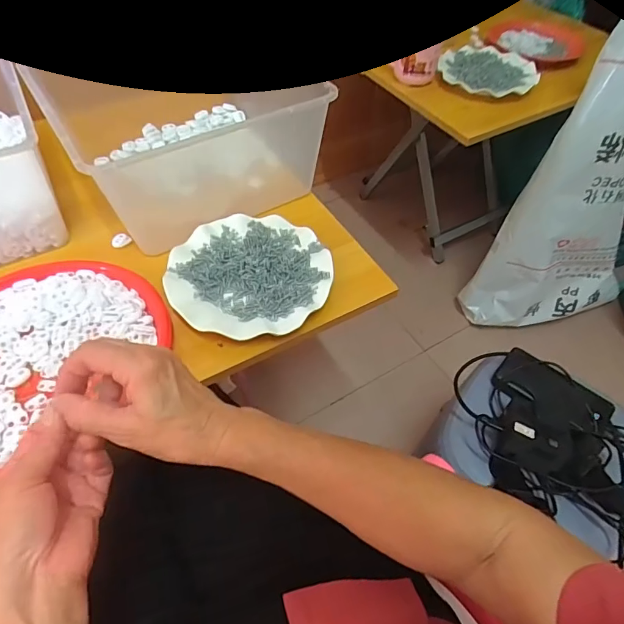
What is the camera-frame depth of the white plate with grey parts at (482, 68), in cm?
81.4
